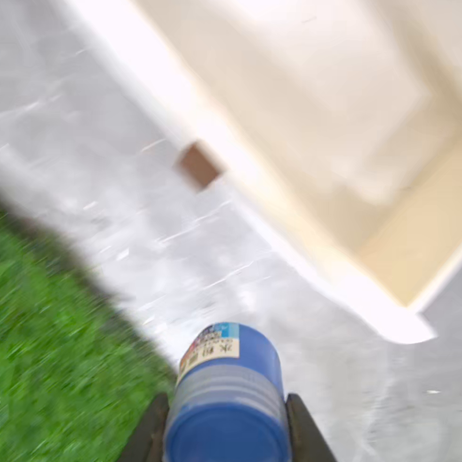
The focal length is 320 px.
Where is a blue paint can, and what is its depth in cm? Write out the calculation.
Pixel: (228, 459)
Edge pixels: (167, 421), (285, 408)
Apparent span = √((285 - 167)² + (421 - 408)²) = 119 px
True span ≈ 2.8 cm
Depth = focal length × true span / apparent span = 320 × 2.8 / 119 = 7.5 cm
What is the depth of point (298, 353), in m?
0.236
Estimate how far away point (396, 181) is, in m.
0.234
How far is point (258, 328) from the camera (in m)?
0.229
